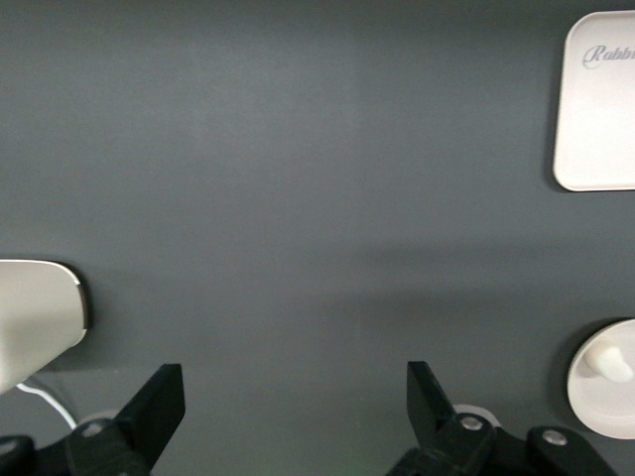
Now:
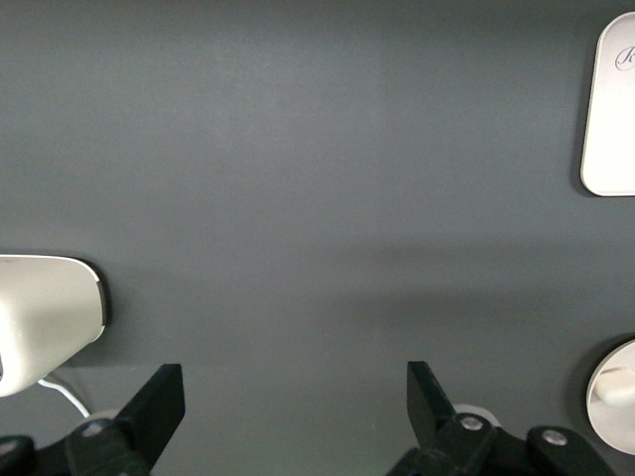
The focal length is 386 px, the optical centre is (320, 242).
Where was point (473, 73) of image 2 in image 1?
[446, 73]
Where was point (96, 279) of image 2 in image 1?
[76, 282]
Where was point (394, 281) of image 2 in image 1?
[374, 278]
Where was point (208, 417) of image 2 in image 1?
[193, 419]
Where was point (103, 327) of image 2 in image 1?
[85, 331]
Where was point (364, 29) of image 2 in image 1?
[338, 30]
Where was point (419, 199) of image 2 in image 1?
[396, 197]
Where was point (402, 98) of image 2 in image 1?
[377, 98]
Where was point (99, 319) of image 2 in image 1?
[80, 323]
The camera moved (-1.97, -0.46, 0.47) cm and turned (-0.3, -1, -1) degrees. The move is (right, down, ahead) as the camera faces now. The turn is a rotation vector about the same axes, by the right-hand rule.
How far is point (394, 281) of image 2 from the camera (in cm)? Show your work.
Same point in image 1: (374, 278)
Lens distortion: small
Corrected for the turn = (374, 278) rotated by (0.3, 1, 1) degrees = (380, 277)
Parallax in x = 380 − 394 = -14 px
Pixels from centre = 380 − 320 = 60 px
Depth = (focal length × move right − pixels from centre × move ahead) / parallax = (386 × (-1.97) − 60 × 0.47) / (-14) = (-760.42 − 28.2) / (-14) = -788.62 / (-14) = 56.3 cm
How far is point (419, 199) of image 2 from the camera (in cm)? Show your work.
Same point in image 1: (396, 197)
Lens distortion: small
Corrected for the turn = (396, 197) rotated by (0.3, 1, 1) degrees = (404, 196)
Parallax in x = 404 − 419 = -15 px
Pixels from centre = 404 − 320 = 84 px
Depth = (focal length × move right − pixels from centre × move ahead) / parallax = (386 × (-1.97) − 84 × 0.47) / (-15) = (-760.42 − 39.48) / (-15) = -799.9 / (-15) = 53.3 cm
